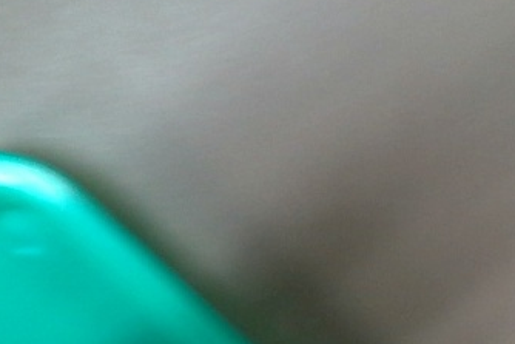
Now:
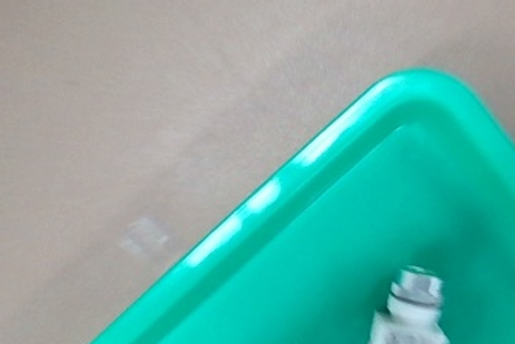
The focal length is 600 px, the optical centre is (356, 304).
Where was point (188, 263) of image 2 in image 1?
out of view
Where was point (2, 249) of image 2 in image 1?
out of view
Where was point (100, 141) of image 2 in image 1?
out of view
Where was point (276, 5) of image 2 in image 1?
out of view
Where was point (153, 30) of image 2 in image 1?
out of view
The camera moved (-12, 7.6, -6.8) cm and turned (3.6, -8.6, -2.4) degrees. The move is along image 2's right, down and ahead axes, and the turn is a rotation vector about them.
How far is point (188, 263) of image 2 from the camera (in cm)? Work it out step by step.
Match in image 1: out of view, so can't triangulate
Estimated depth ≈ 28.6 cm
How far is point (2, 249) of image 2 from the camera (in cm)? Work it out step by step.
Match in image 1: out of view, so can't triangulate
Estimated depth ≈ 32.8 cm
